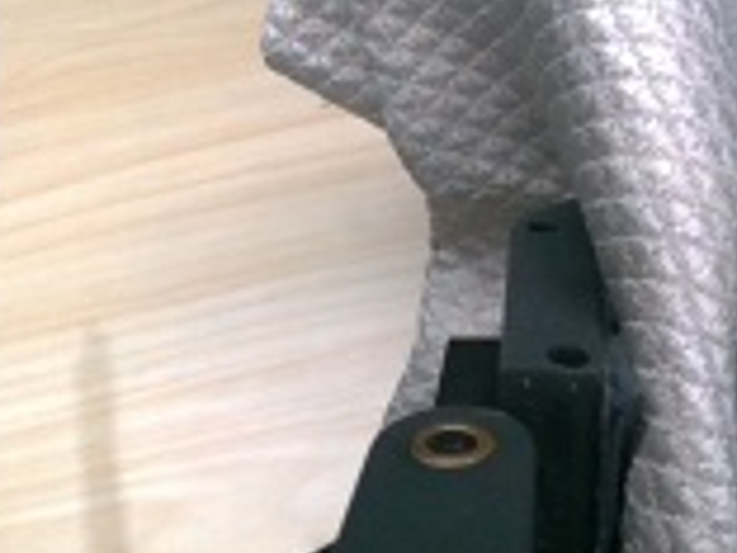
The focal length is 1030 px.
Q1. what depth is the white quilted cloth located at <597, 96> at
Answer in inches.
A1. 3.4 in.

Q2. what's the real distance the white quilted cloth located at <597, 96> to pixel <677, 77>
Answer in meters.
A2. 0.007 m.

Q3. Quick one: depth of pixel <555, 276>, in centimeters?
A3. 9.4 cm.

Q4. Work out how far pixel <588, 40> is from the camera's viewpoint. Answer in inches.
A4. 3.4 in.

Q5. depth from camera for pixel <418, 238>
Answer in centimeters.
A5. 29.9 cm.

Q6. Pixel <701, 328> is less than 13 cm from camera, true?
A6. Yep.

